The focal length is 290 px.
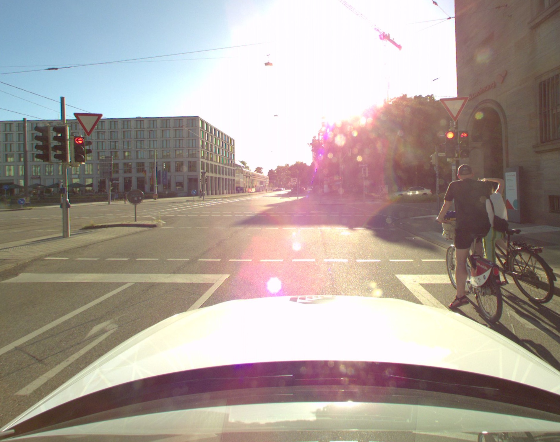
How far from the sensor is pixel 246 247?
7899 millimetres

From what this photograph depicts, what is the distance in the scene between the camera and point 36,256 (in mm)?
7450

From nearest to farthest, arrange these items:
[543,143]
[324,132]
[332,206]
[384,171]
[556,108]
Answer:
[556,108] → [543,143] → [332,206] → [384,171] → [324,132]

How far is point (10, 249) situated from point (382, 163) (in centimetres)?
4513

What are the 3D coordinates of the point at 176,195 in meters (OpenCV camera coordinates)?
(-27.08, -7.05, 79.36)

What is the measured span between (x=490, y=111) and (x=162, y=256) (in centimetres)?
1393

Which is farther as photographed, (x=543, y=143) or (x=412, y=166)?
(x=412, y=166)

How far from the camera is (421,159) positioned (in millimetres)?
40009

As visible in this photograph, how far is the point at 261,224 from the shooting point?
1272 centimetres

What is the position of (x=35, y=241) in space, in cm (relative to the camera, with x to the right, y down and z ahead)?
(-726, 53, 954)

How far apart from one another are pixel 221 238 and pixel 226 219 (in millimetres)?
5999

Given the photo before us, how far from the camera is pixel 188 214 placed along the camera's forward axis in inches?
736

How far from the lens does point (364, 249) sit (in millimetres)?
7185

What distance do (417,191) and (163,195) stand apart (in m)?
60.1

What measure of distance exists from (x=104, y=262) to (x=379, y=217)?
12213 mm

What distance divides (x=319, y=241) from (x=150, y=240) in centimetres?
503

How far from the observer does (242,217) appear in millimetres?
15898

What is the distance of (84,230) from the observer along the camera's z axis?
11.8 meters

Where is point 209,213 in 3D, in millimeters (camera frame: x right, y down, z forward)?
(-4382, -557, 18822)

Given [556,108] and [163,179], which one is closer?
[556,108]

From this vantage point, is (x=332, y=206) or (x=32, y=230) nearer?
(x=32, y=230)

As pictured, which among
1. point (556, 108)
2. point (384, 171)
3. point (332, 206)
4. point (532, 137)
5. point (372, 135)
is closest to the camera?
point (556, 108)

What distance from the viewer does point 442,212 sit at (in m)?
3.97
